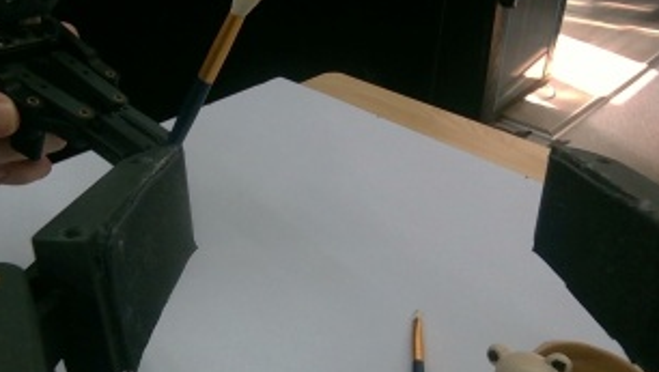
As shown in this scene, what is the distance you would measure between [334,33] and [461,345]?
4.848ft

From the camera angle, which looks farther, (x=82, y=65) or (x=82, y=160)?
(x=82, y=160)

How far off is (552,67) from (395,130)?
74.20 inches

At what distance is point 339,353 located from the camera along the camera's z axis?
317 millimetres

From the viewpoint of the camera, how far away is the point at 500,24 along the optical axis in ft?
5.07

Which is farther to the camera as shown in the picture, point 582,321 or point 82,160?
point 82,160

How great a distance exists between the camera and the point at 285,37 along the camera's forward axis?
150.4 cm

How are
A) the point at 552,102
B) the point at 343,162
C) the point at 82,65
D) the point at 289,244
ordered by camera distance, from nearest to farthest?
the point at 82,65
the point at 289,244
the point at 343,162
the point at 552,102

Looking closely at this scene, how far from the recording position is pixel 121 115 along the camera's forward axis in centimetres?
25.0

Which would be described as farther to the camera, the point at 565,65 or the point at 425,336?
the point at 565,65

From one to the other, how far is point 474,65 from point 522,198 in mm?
1263

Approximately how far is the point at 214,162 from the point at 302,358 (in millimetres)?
274

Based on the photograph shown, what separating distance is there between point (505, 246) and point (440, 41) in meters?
1.23

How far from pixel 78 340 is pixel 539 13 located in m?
2.02

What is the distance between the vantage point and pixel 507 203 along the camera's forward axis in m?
0.43

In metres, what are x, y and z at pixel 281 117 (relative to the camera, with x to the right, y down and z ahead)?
(-0.061, -0.088, 0.603)

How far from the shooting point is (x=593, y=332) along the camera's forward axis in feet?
1.04

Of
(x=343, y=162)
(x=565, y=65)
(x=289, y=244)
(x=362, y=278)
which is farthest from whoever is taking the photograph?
(x=565, y=65)

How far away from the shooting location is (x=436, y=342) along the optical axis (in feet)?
1.05

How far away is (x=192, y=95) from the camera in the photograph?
219 mm

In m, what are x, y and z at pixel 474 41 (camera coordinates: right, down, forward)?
(0.481, -0.476, 1.535)

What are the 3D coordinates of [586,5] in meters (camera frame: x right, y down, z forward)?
(1.746, -1.226, 3.121)

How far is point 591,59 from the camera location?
237.7 centimetres
